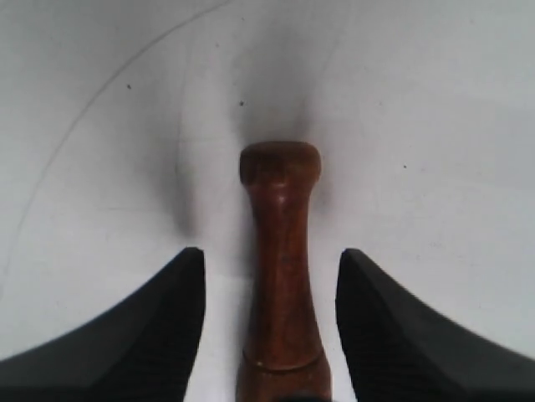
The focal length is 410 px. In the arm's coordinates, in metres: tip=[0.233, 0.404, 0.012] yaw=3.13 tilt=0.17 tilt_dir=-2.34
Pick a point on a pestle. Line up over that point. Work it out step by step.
Pestle: at (282, 275)
Where the gripper would land: (272, 300)
Error right in the picture ≈ 0.003 m
Error up in the picture ≈ 0.009 m
Picture right, in the arm's axes = (cos(yaw), sin(yaw)) = (cos(3.13), sin(3.13)) = (-1.000, 0.012)
Picture up, in the arm's axes = (-sin(yaw), cos(yaw)) = (-0.012, -1.000)
Move = error right * picture right + error up * picture up = 0.003 * (-1.000, 0.012) + 0.009 * (-0.012, -1.000) = (-0.003, -0.009) m
Target = tip + move = (0.233, 0.404) + (-0.003, -0.009) = (0.230, 0.395) m
Distance to move = sqrt((-0.003)^2 + (-0.009)^2) = 0.009 m
Lined up to begin with (within 0.02 m)? 0.009 < 0.02, so yes
